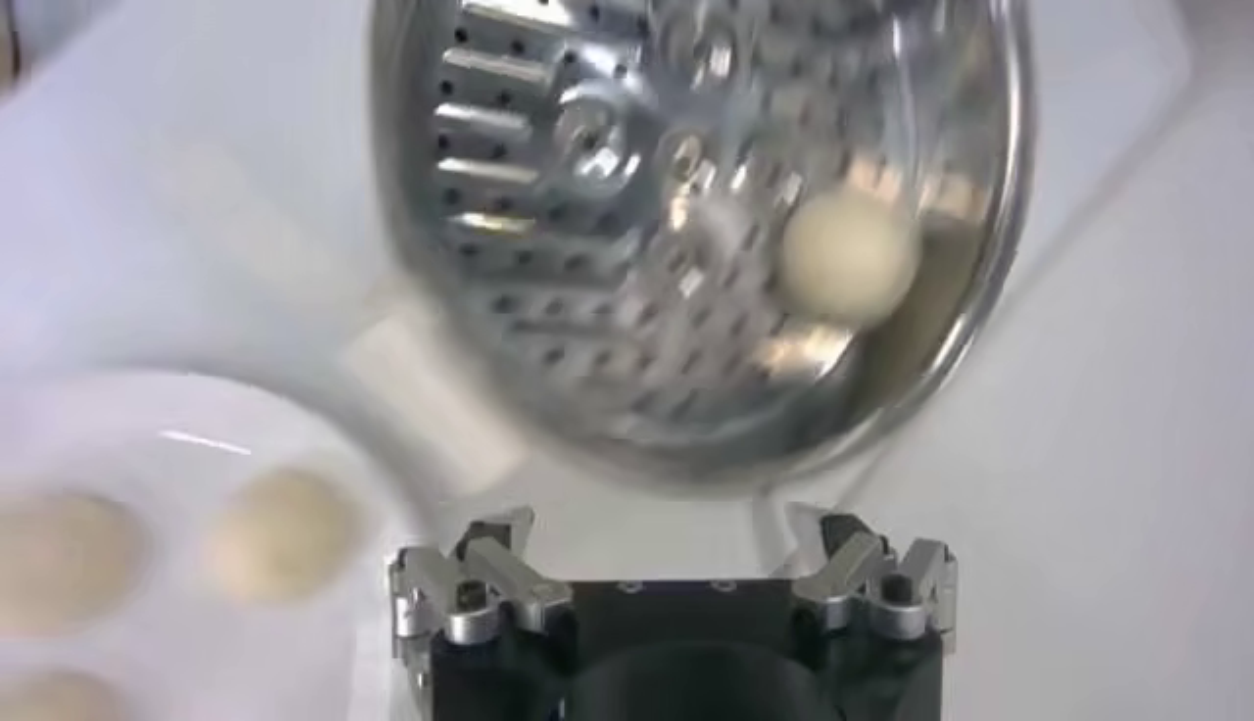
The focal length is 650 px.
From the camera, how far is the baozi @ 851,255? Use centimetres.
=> 31.7 centimetres.
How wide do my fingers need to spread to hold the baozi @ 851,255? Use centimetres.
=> 6.8 centimetres.
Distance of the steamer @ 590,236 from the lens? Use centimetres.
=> 30.9 centimetres.
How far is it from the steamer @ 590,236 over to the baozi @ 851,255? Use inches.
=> 5.0 inches.
